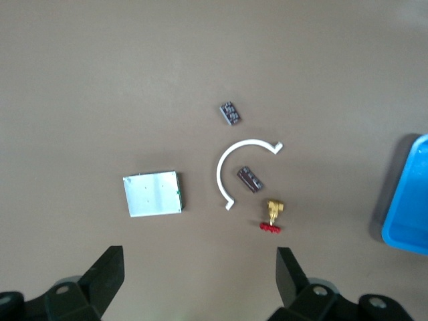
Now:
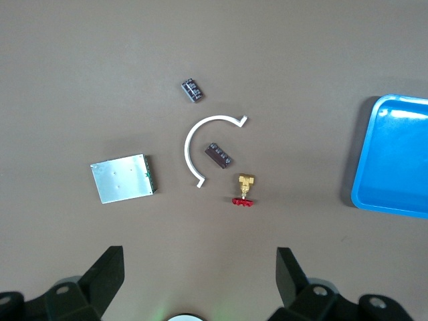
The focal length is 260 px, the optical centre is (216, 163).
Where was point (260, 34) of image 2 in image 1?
[303, 63]
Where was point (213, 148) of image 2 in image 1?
[246, 172]
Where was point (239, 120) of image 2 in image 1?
[274, 146]
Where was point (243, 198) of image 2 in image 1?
[271, 224]
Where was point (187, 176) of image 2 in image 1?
[216, 197]
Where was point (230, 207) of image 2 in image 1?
[256, 231]
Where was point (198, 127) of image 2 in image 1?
[232, 150]
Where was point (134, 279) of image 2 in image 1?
[153, 293]
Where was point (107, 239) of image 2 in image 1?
[131, 251]
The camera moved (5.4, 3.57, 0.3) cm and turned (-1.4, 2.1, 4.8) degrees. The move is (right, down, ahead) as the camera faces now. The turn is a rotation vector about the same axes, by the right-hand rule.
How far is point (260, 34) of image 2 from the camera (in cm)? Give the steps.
Match in image 1: (303, 63)
Lens distortion: small
Without the rotation = (303, 63) rotated by (1.4, -2.1, -4.8) degrees = (284, 50)
Disparity in x = 284 - 260 = 24 px
Pixels from centre = 284 - 216 = 68 px
Depth = (focal length · move right - pixels from centre · move ahead) / disparity = (260 · 5.4 - 68 · 0.3) / 24 = (1404 - 20.4) / 24 = 1383.6 / 24 = 57.6 cm
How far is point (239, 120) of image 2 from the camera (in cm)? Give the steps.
Match in image 1: (274, 146)
Lens distortion: small
Without the rotation = (274, 146) rotated by (1.4, -2.1, -4.8) degrees = (262, 135)
Disparity in x = 262 - 239 = 23 px
Pixels from centre = 262 - 216 = 46 px
Depth = (focal length · move right - pixels from centre · move ahead) / disparity = (260 · 5.4 - 46 · 0.3) / 23 = (1404 - 13.8) / 23 = 1390.2 / 23 = 60.4 cm
